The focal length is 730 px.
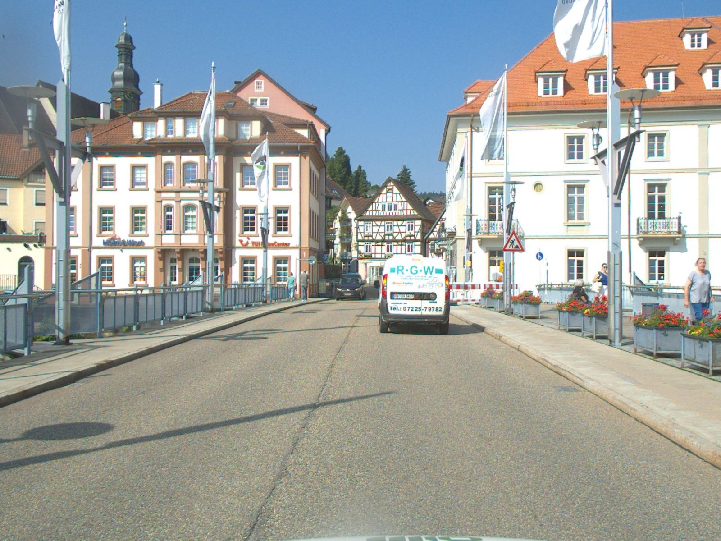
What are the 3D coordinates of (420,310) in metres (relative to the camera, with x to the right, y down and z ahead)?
(1.45, 0.92, 17.66)

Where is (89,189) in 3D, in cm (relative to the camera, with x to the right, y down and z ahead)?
(-1996, -573, 5440)

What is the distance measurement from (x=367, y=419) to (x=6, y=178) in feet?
222

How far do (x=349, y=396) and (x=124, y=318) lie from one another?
10.1 m

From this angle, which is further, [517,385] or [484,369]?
[484,369]

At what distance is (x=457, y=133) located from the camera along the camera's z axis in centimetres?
4304

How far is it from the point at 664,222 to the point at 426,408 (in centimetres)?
3674

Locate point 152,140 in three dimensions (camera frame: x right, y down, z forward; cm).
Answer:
(-1492, -889, 5267)

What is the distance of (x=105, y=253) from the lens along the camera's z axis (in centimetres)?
5421

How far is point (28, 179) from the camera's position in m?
67.0

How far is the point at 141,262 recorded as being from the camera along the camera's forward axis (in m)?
54.5

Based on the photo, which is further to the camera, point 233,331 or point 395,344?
point 233,331

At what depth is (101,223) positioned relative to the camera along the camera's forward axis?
179 ft

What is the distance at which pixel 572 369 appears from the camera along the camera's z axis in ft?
34.9

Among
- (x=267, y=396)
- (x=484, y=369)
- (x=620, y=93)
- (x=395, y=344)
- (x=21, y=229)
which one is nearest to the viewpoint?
(x=267, y=396)

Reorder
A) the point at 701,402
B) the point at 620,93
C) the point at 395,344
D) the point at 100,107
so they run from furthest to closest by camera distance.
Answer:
the point at 100,107
the point at 395,344
the point at 620,93
the point at 701,402

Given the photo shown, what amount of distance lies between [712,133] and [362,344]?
33046mm

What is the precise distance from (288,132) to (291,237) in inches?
299

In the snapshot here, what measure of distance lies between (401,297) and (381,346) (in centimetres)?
305

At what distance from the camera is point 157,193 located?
53072mm

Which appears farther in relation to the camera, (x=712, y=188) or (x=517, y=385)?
(x=712, y=188)

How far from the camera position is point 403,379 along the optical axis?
10.3m

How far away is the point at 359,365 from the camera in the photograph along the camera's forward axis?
38.9ft
